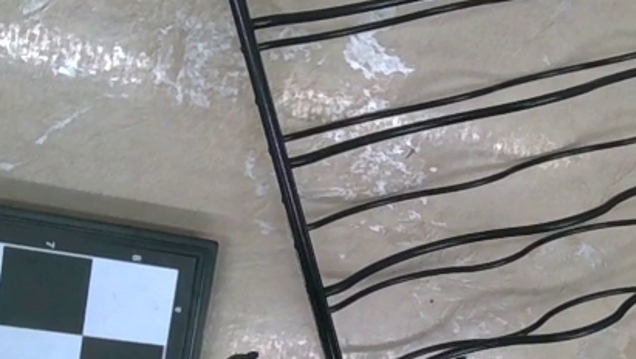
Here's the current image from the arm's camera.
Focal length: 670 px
<question>How far off is the point at column 197, row 119 from whoever took this picture? Use a full sentence.</question>
<answer>The estimated depth of the point at column 197, row 119 from the camera is 12.4 in.</answer>
<question>Can you tell how far the point at column 545, row 214 is from the camera? Use a full sentence.</question>
<answer>The range from the camera to the point at column 545, row 214 is 13.4 in.</answer>
<question>How far is the point at column 520, row 109 from me, looking through this camera? Use a full sentence.</question>
<answer>Seen from the camera, the point at column 520, row 109 lies at a depth of 13.1 in.</answer>
<question>Estimate depth: the point at column 378, row 356. Use a full sentence.</question>
<answer>Measured from the camera, the point at column 378, row 356 is 13.3 in away.</answer>
<question>Estimate how far the point at column 197, row 119 lies from the point at column 478, row 299 in the physical scene. Use a full sentence.</question>
<answer>From the point at column 478, row 299 to the point at column 197, row 119 it is 6.6 in.</answer>
<question>How far does the camera sit from the point at column 220, row 260? Use a full sentence.</question>
<answer>From where the picture was taken, the point at column 220, row 260 is about 12.7 in away.</answer>
<question>If I'm looking through this camera, how far away is the point at column 130, row 197? Use a full sentence.</question>
<answer>The distance between the lens and the point at column 130, row 197 is 12.4 in.</answer>
